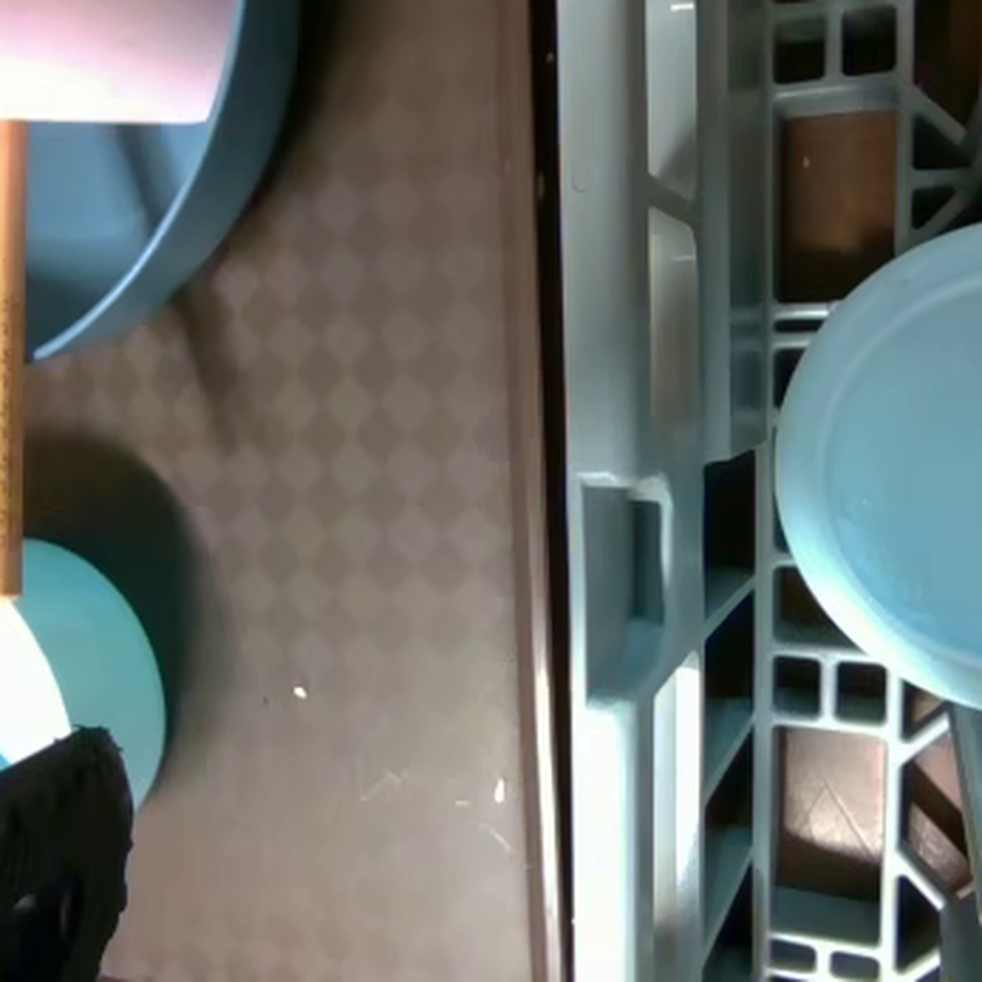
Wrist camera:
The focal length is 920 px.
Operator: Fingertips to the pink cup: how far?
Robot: About 18.1 centimeters.
